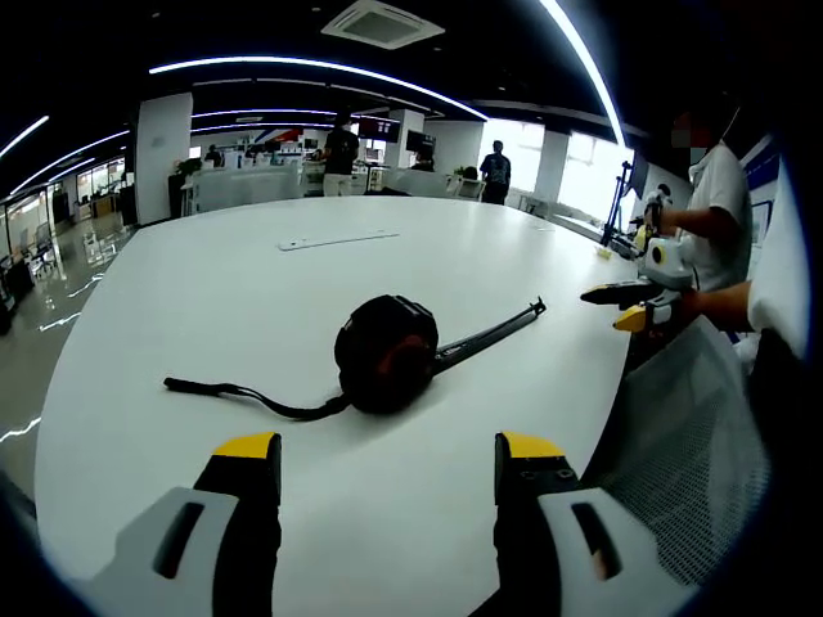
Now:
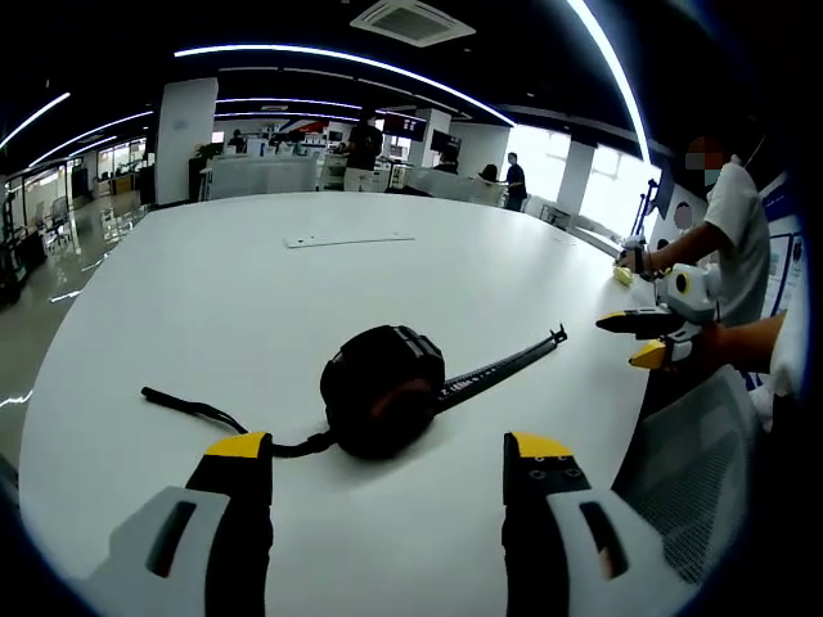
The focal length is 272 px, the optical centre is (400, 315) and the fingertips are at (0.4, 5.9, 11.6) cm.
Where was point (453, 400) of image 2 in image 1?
[447, 362]
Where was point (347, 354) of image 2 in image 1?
[356, 320]
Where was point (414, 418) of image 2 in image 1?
[415, 374]
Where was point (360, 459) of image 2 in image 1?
[371, 414]
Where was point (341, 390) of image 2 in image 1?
[351, 352]
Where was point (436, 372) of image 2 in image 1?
[431, 331]
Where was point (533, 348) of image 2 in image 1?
[514, 319]
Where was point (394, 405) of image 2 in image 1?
[397, 361]
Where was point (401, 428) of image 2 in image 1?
[404, 384]
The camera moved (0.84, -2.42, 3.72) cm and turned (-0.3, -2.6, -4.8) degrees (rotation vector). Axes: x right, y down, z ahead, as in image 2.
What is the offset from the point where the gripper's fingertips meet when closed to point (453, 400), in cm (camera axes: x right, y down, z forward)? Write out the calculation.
Same point in image 1: (447, 362)
Lens distortion: too large to triangulate
Depth by eye ≈ 23.5 cm
Right of the camera ≈ 4.7 cm
Down from the camera ≈ 7.7 cm
Offset = (right, down, depth) - fingertips = (4.7, 7.7, 23.5) - (0.4, 5.9, 11.6) = (4.3, 1.8, 11.9) cm
Is that point where the fingertips would close? no
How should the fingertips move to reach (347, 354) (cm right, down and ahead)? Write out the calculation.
Same point in image 1: (356, 320)
Lens distortion: small
Without the rotation = (356, 320) rotated by (0.3, 2.6, 4.8) degrees = (368, 315)
Shift in y = 315 - 354 = -39 px
Pixels from centre = 315 - 315 = 0 px
Depth = (focal length · move down - pixels from centre · move ahead) / shift = (272 · (-2.42) - 0 · 3.72) / (-39) = (-658.24 - 0) / (-39) = -658.24 / (-39) = 16.9 cm
Right of the camera = (x - centre x) · depth / focal length = (347 - 400) · 16.9 / 272 = -3.3 cm
Down from the camera = (y - centre y) · depth / focal length = (354 - 315) · 16.9 / 272 = 2.4 cm
Offset = (right, down, depth) - fingertips = (-3.3, 2.4, 16.9) - (0.4, 5.9, 11.6) = (-3.7, -3.5, 5.3) cm
Is that point where the fingertips would close? no
